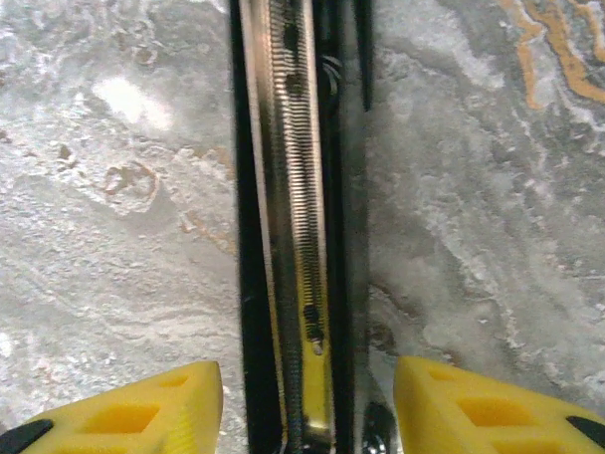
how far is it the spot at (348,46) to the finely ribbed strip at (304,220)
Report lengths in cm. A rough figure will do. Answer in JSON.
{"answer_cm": 4}
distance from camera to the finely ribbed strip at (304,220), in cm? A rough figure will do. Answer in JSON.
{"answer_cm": 8}
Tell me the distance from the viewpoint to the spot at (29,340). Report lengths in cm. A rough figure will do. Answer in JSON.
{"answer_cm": 15}
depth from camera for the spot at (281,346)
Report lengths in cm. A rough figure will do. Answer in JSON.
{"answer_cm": 8}
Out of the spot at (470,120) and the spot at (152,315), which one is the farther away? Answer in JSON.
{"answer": "spot at (152,315)"}
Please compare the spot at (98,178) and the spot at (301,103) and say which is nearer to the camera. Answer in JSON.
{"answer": "spot at (301,103)"}
